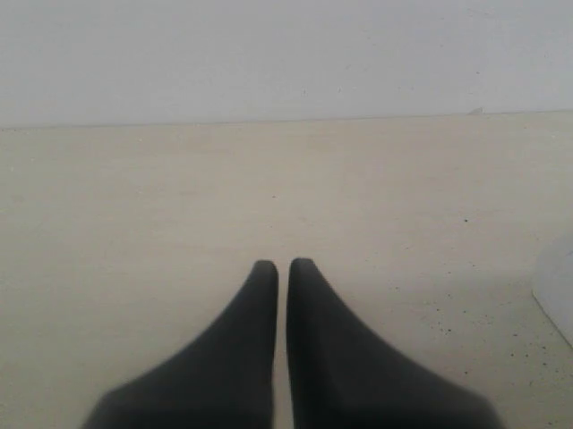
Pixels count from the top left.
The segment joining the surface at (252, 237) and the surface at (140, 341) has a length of 145 mm.
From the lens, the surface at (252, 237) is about 436 mm away.
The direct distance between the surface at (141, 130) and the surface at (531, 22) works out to 586 mm.
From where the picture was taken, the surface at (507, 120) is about 681 mm away.
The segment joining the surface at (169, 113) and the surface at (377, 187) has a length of 341 mm.
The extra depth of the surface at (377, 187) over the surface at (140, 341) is 185 mm.
